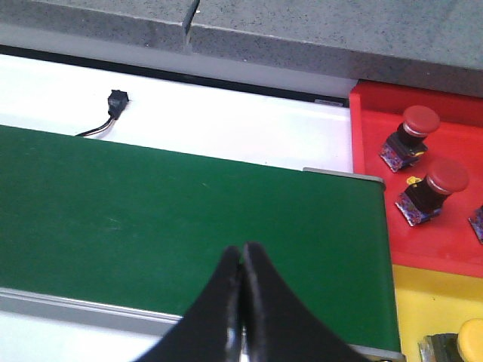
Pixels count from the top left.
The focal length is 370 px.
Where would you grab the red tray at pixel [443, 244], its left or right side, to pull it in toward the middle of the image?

left

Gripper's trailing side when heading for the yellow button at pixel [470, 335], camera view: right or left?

left

